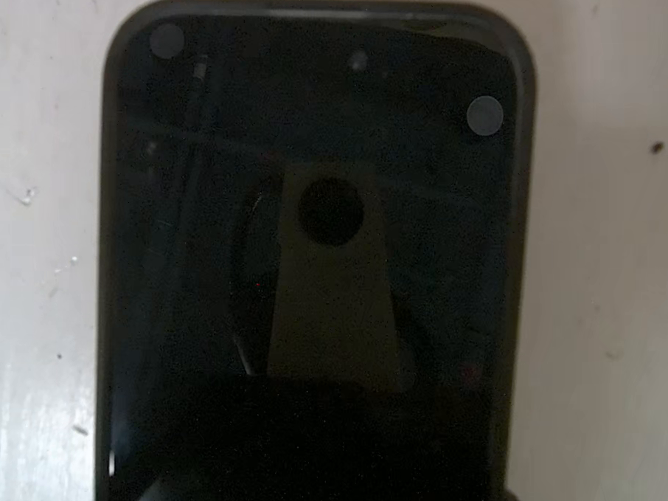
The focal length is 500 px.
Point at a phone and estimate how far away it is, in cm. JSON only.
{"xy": [316, 134], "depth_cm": 8.6}
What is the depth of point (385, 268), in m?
0.086
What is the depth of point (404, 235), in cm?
8.5
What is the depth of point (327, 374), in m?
0.087
